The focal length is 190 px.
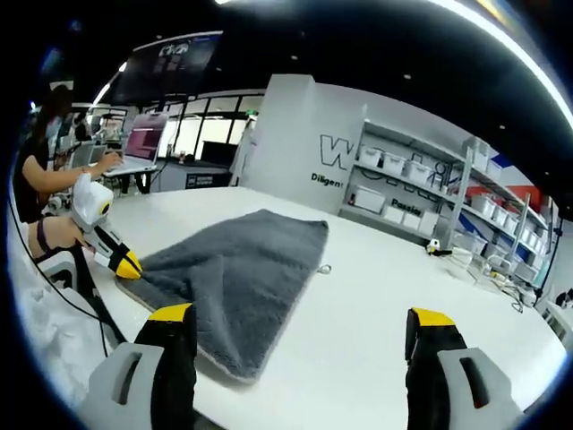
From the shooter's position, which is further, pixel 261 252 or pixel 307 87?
pixel 307 87

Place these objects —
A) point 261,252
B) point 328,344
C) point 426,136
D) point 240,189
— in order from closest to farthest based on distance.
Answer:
point 328,344
point 261,252
point 240,189
point 426,136

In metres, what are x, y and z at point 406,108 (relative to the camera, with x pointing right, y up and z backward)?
(1.752, 1.831, -2.247)

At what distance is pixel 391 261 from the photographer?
2.195 ft

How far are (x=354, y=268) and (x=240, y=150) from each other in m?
2.61

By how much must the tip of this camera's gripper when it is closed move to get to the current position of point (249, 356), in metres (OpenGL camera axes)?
(-0.070, -0.109, -0.059)

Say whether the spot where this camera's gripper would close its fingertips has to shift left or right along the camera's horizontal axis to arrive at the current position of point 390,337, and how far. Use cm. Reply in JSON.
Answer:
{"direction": "right", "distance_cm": 16.0}

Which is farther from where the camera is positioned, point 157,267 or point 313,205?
point 313,205

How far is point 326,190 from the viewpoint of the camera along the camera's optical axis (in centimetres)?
286.6

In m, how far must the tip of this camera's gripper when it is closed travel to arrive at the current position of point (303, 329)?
0.18

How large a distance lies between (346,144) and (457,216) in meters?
1.88

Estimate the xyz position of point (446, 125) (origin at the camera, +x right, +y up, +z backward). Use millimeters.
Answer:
(2463, 1614, -2089)

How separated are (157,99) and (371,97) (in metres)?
2.96

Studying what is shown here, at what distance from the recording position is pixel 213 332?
199 mm

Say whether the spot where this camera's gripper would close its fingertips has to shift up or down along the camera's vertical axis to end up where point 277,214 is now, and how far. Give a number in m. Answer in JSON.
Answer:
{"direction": "up", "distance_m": 0.095}

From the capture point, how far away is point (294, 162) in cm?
285.7

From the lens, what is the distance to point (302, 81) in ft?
7.90

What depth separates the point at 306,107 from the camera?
8.358 ft

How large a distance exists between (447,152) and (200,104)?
5288 mm

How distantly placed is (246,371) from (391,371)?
21.0cm

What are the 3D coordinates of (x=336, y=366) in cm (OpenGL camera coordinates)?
(5.4, -19.7, -20.3)

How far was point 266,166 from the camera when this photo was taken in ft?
9.64

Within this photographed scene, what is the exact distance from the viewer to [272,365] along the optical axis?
18.9cm

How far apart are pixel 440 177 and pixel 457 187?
1.205ft

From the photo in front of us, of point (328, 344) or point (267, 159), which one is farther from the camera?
point (267, 159)

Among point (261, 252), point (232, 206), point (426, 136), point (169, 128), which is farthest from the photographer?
point (169, 128)

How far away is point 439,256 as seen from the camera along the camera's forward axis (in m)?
0.92
